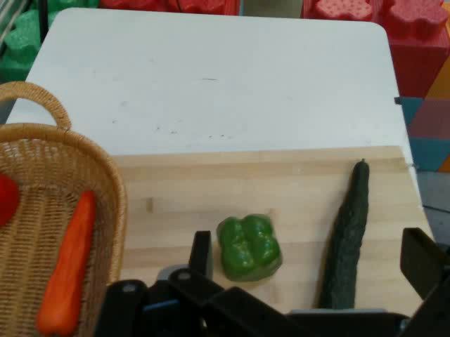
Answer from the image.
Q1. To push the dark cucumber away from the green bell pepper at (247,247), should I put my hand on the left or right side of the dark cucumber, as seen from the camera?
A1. left

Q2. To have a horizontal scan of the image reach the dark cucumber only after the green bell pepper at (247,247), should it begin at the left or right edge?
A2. left

